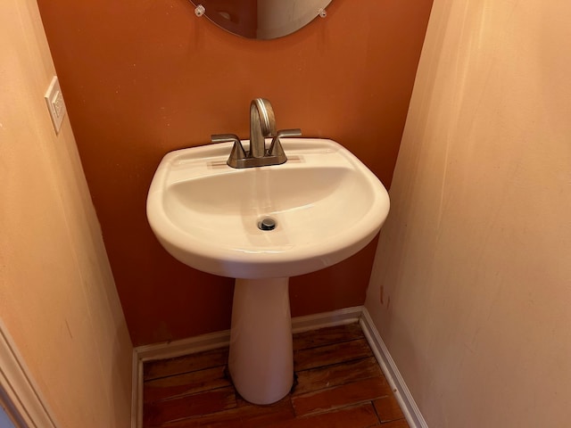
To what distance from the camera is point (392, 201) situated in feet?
4.53

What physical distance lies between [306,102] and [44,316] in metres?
0.78

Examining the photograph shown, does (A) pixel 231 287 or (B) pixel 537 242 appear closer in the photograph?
(B) pixel 537 242

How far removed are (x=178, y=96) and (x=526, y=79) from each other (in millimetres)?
755

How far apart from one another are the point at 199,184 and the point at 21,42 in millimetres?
459

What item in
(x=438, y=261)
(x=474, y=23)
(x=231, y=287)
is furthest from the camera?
(x=231, y=287)

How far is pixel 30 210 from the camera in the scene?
2.31ft

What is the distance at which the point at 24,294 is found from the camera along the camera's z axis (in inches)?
24.6

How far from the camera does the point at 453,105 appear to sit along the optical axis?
1.02 m

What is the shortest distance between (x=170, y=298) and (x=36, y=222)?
74 centimetres

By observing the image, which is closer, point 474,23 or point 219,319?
point 474,23

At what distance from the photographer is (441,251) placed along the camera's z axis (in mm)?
1117

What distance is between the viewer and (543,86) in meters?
0.75

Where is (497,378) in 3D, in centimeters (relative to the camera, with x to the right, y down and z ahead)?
(47, 36, 94)

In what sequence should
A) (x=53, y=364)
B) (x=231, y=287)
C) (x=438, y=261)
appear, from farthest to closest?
(x=231, y=287) > (x=438, y=261) > (x=53, y=364)

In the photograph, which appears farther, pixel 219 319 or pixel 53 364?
pixel 219 319

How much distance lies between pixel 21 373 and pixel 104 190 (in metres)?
0.64

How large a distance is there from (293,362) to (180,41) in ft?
3.72

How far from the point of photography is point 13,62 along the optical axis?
703 millimetres

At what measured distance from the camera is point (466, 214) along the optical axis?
100 cm

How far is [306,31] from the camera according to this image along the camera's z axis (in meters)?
1.03

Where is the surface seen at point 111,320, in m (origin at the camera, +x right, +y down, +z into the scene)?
(-0.49, 0.30, 1.20)

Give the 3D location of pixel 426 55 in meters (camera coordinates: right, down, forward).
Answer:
(0.37, -0.41, 1.11)
